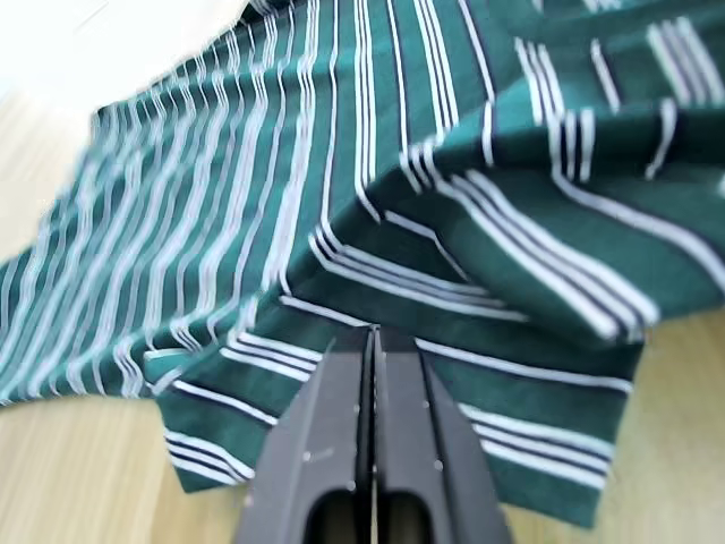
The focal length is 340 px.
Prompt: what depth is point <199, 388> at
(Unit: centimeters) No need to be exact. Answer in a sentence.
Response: Measured from the camera, point <199, 388> is 11 cm away.

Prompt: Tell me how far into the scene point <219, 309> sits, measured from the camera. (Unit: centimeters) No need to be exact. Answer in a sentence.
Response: Relative to the camera, point <219, 309> sits at a depth of 15 cm.

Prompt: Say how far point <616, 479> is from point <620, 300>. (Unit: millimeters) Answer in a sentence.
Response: Measured point to point, point <616, 479> and point <620, 300> are 47 mm apart.

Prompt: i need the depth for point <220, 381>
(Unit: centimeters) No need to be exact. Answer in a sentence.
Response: Looking through the camera, point <220, 381> is about 11 cm away.

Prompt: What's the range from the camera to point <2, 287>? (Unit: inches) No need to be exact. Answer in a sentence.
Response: From the viewpoint of this photo, point <2, 287> is 10 in away.

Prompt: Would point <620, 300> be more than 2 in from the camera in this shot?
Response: yes

